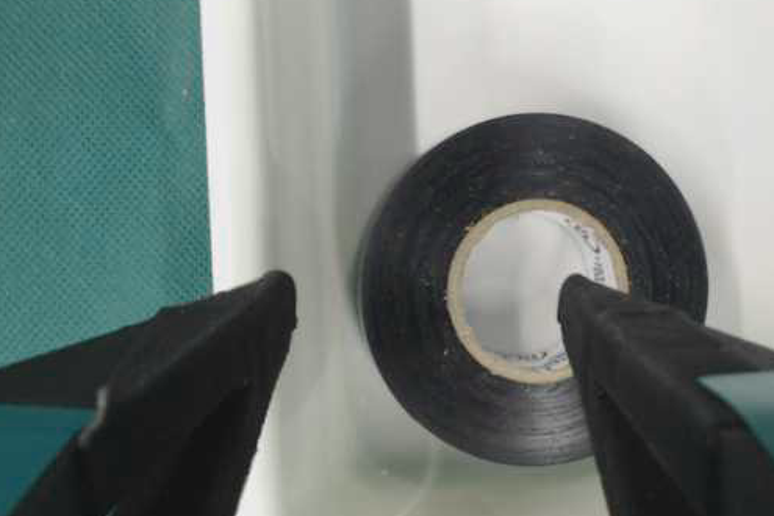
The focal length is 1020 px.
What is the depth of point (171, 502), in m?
0.12
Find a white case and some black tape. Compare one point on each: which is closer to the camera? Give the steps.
White case: at (740, 35), depth ≈ 22.9 cm
Black tape: at (535, 150), depth ≈ 20.3 cm
Compare the depths: 20.3 < 22.9
Closer: black tape
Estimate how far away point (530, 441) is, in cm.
20.3
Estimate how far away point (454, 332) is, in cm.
20.2
